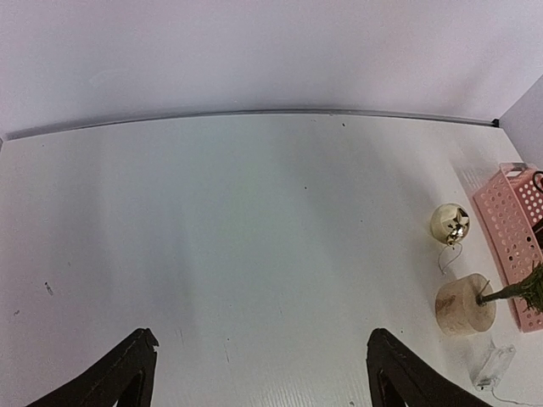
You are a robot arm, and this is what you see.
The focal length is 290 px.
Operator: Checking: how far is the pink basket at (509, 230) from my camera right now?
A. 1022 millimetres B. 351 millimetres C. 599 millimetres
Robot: B
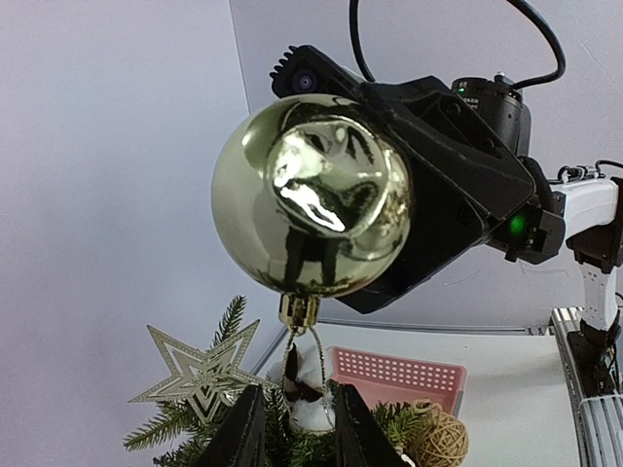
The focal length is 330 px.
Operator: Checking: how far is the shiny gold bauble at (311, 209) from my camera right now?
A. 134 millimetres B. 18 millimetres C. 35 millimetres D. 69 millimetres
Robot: D
